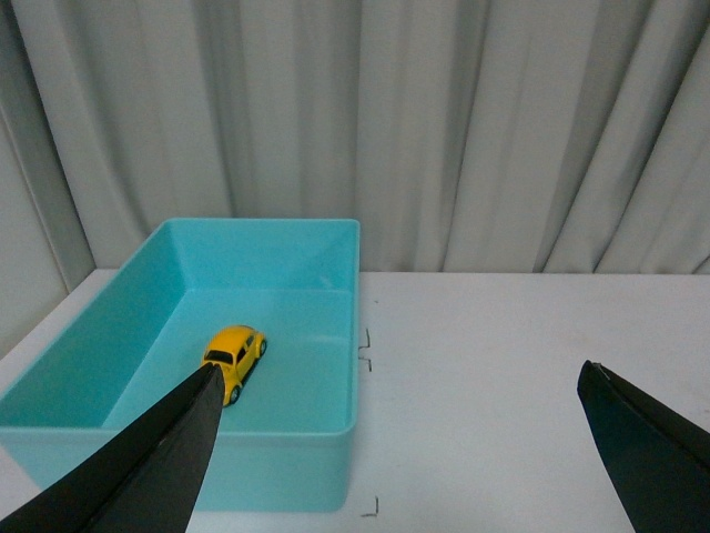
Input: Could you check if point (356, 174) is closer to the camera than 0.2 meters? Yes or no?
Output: No
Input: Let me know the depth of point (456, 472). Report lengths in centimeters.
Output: 36.7
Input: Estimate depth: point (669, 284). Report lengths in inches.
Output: 24.4
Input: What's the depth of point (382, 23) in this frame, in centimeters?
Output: 41.6
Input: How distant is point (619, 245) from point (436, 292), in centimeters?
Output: 24.1
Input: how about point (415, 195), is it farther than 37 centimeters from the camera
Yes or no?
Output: Yes
